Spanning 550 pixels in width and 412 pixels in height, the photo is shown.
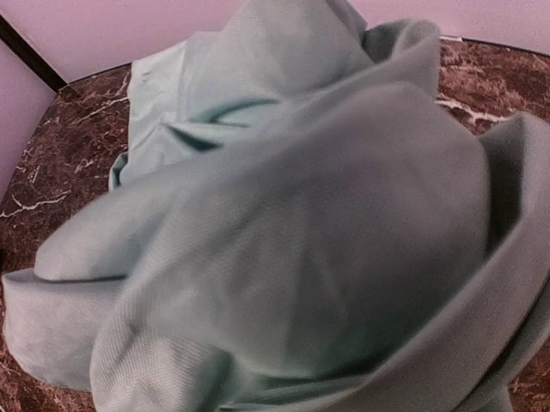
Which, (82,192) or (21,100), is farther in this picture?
(21,100)

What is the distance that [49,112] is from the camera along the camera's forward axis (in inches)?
20.98

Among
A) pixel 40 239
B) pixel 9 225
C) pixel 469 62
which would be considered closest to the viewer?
pixel 469 62

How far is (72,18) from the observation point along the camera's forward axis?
1.354ft

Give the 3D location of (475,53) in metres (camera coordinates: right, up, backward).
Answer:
(0.283, 0.208, -0.292)

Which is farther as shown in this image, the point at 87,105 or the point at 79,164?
the point at 87,105

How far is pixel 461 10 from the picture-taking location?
11.28 inches

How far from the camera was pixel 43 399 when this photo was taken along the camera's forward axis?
0.829 feet

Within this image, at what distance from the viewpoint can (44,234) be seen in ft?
1.199

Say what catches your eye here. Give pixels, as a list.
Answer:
- mint fabric [301, 215]

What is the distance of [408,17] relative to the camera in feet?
1.076

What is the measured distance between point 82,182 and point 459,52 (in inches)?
22.31

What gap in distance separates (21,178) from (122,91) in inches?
11.55

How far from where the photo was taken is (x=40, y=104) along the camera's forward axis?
56.8cm

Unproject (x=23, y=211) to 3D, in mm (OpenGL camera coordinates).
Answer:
(-445, -9, -411)

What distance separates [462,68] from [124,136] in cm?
47.6

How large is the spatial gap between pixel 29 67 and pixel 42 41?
89 millimetres

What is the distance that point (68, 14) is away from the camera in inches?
15.84
